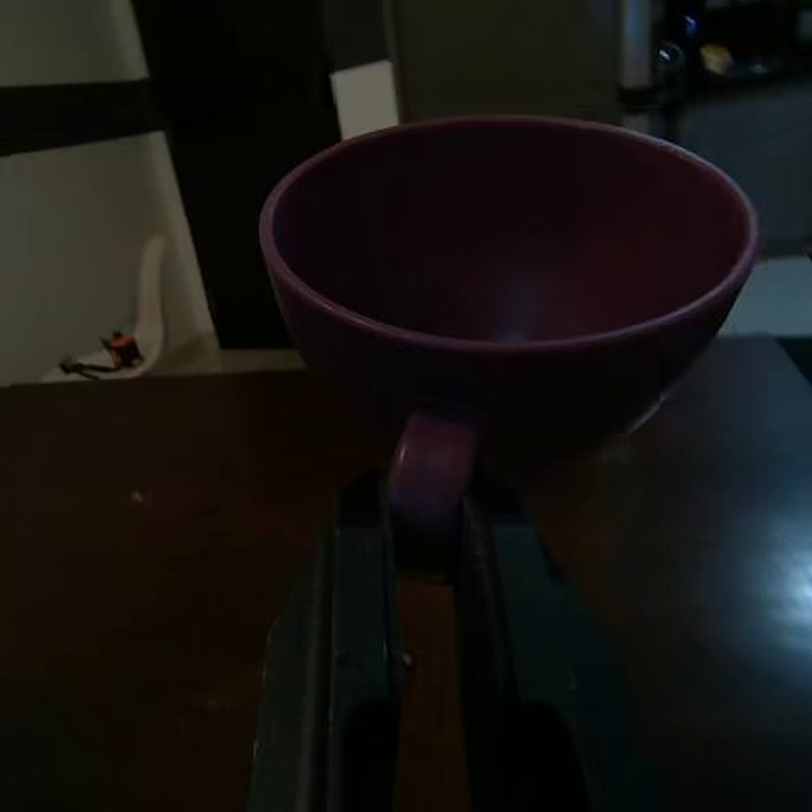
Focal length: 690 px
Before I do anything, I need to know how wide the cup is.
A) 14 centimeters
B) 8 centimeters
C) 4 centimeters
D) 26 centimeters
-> B
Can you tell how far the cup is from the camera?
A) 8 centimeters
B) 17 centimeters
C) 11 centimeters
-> B
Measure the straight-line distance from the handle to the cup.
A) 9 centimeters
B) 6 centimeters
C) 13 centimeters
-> A
